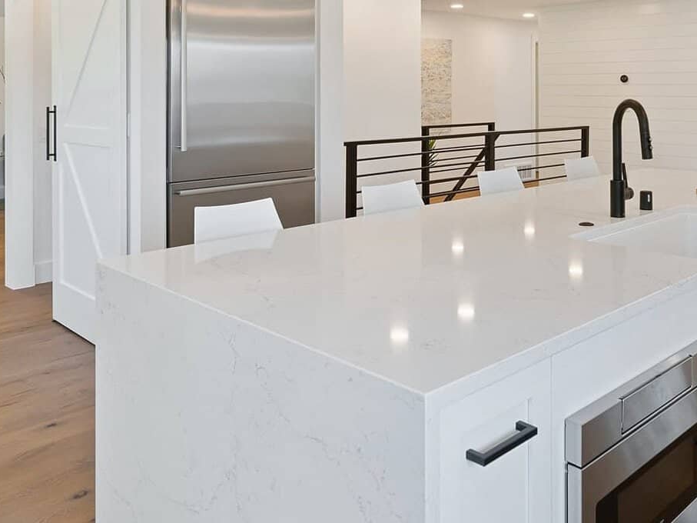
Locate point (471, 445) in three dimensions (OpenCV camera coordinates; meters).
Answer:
(0.16, 0.24, 1.10)

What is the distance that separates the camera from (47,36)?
511 centimetres

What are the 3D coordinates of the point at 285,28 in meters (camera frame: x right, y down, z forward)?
(-0.30, -1.14, 4.19)

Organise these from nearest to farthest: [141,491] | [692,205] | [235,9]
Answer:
[141,491], [692,205], [235,9]

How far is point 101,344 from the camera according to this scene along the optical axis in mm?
1870

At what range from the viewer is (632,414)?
1.38 m

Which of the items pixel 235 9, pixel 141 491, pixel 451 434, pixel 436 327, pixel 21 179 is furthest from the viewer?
pixel 21 179

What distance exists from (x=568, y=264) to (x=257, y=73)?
2.64 metres

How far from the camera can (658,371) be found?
1465mm

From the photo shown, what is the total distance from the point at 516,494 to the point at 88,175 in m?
3.41

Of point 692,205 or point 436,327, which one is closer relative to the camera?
point 436,327

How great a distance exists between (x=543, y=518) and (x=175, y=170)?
9.73 feet

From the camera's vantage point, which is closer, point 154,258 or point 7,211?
point 154,258

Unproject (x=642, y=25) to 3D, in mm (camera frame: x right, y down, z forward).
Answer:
(2850, -2285, 8012)

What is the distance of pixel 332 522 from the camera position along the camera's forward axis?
1.21m

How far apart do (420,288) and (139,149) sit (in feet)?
8.09

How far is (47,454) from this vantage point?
281 cm

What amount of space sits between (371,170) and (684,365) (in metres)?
5.95

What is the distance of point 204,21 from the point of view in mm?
3857

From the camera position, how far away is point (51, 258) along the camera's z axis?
5572mm

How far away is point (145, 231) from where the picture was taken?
12.7 ft

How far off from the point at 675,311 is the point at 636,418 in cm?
27

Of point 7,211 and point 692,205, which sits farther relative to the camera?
point 7,211
